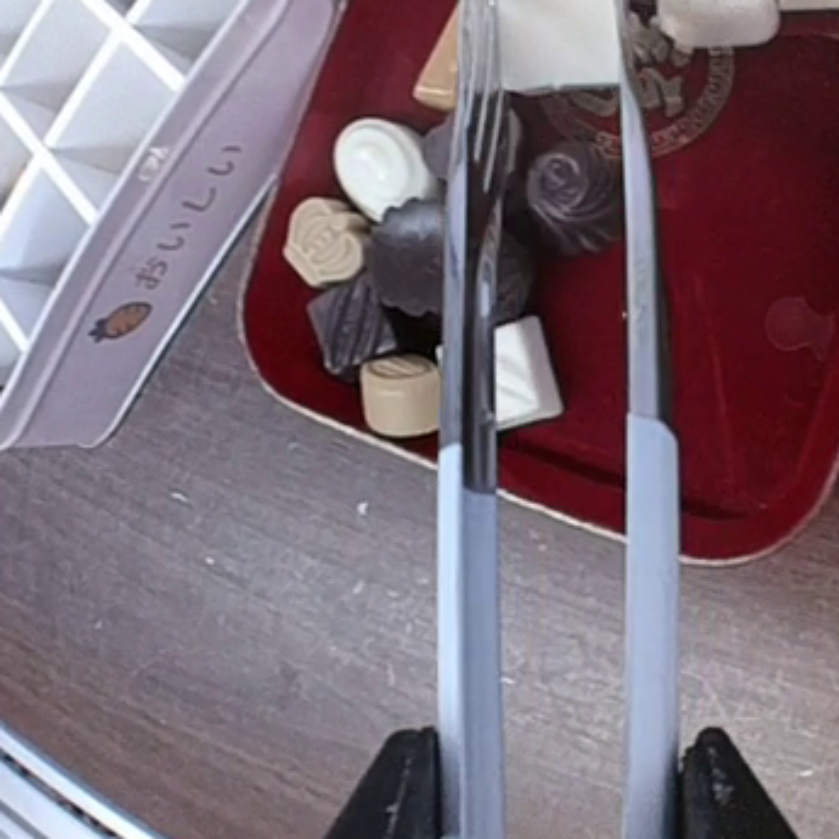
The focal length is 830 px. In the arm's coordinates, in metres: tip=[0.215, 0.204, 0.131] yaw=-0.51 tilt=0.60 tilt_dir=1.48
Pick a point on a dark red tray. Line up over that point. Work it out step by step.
Dark red tray: at (828, 307)
Going straight down, the gripper lands at: (558, 767)
Gap right in the picture: about 0.040 m
Gap up in the picture: about 0.073 m
Picture right, in the arm's axes = (cos(yaw), sin(yaw)) = (cos(-0.51), sin(-0.51)) = (0.873, -0.488)
Picture up, in the arm's axes = (-sin(yaw), cos(yaw)) = (0.488, 0.873)
Move = gap right * picture right + gap up * picture up = 0.040 * (0.873, -0.488) + 0.073 * (0.488, 0.873) = (0.071, 0.044) m
New position = tip + move = (0.215, 0.204) + (0.071, 0.044) = (0.286, 0.248) m
Distance to move = sqrt(0.071^2 + 0.044^2) = 0.084 m
Already lined up (within 0.02 m)? 0.084 >= 0.02, so no
